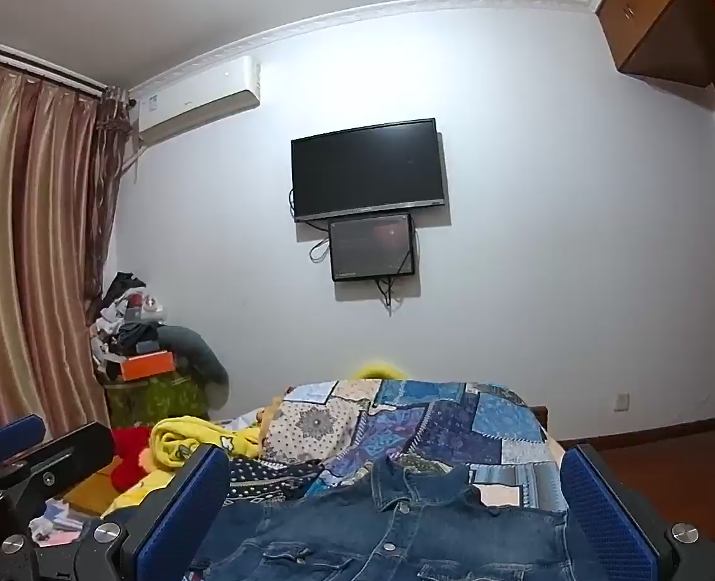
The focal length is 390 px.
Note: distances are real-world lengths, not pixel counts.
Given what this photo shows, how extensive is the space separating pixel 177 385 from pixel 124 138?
5.618 ft

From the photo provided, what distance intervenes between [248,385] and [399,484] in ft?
5.26

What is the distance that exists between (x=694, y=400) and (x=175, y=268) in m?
3.09

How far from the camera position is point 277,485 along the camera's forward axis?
2.414ft

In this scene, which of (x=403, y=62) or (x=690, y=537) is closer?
(x=690, y=537)

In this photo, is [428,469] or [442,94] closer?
[428,469]

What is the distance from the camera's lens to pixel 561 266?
66.52 inches

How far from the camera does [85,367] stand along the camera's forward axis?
169.7cm

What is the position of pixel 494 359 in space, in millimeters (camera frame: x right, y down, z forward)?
(657, 321, 1776)

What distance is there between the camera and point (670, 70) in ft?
4.51

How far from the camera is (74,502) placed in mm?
715

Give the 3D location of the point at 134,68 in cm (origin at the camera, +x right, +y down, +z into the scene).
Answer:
(-147.7, -149.7, 197.3)

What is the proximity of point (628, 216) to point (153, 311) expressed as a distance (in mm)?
2497

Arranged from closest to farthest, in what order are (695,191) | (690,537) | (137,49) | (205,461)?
(690,537) < (205,461) < (695,191) < (137,49)

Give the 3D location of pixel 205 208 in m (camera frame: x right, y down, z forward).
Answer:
(-0.871, -0.484, 2.102)

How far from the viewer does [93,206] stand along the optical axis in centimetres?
199.8

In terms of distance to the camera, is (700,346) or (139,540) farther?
(700,346)

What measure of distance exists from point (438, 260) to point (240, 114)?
140.6cm

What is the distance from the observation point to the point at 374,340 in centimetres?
190.4

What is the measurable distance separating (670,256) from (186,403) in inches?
104.53

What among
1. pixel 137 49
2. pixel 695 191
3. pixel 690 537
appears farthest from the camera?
pixel 137 49

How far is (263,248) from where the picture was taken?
2020mm

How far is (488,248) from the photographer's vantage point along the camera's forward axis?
176.8 centimetres
